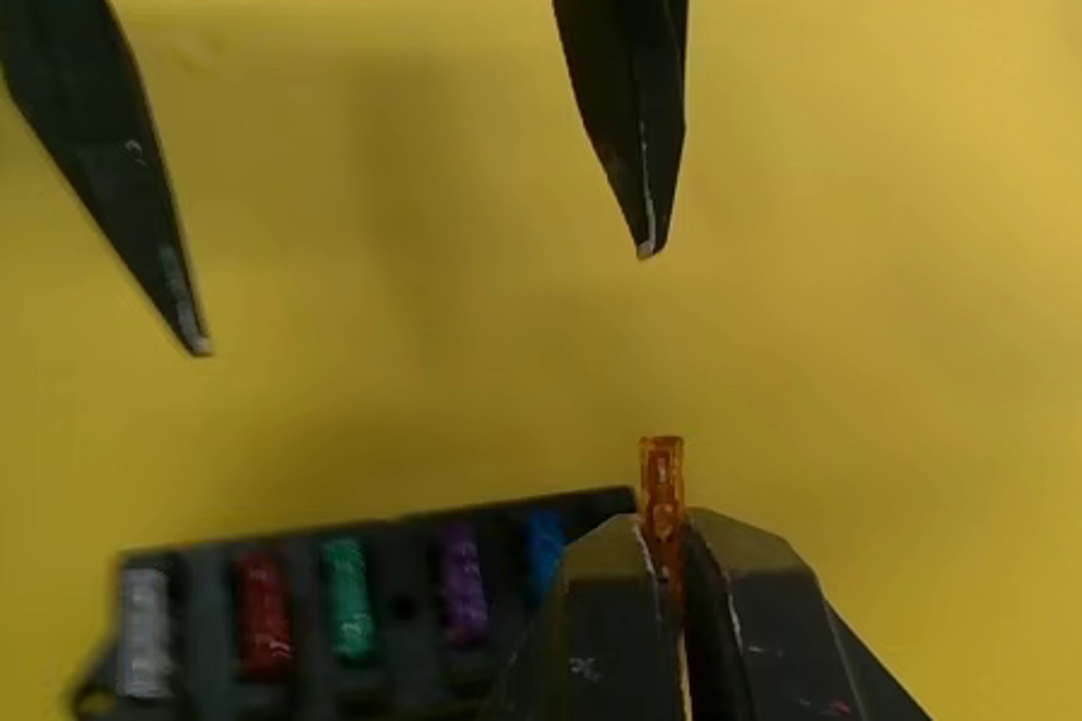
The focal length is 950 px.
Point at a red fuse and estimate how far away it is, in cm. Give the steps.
Position in the image: (259, 579)
Opposite edges: (263, 553), (267, 680)
Span in pixels = sqrt((267 - 263)^2 + (680 - 553)^2) = 127 px
Actual span ≈ 2.0 cm
Distance = focal length * actual span / span in pixels = 950 * 2.0 / 127 = 15.0 cm
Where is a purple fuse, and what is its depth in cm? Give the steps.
Position in the image: (463, 587)
Opposite edges: (458, 524), (469, 644)
Span in pixels = sqrt((469 - 458)^2 + (644 - 524)^2) = 121 px
Actual span ≈ 2.0 cm
Distance = focal length * actual span / span in pixels = 950 * 2.0 / 121 = 15.7 cm
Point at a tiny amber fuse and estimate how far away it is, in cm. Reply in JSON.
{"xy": [661, 452], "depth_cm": 10.0}
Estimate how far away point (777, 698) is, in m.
0.07
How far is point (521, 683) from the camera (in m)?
0.07
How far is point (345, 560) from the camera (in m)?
0.15
